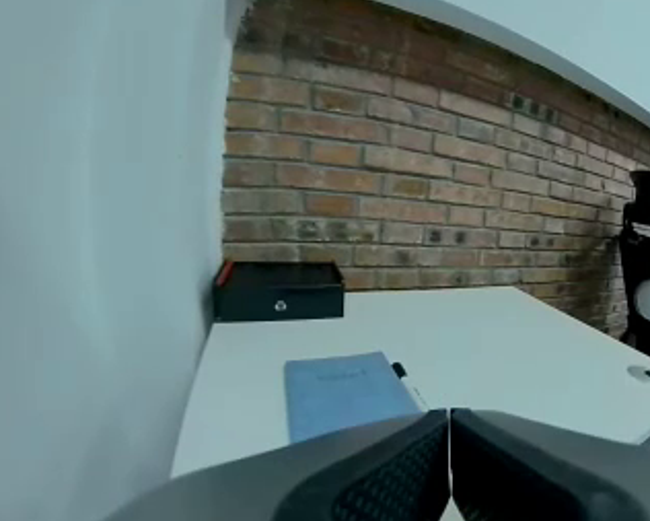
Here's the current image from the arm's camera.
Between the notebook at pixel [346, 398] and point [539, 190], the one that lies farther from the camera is point [539, 190].
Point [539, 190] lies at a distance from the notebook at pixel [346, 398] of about 84.3 centimeters.
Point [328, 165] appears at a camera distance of 70.4 centimeters.
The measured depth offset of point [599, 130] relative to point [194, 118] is 24.8 centimeters.
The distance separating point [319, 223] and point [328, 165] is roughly 13.1 centimeters.
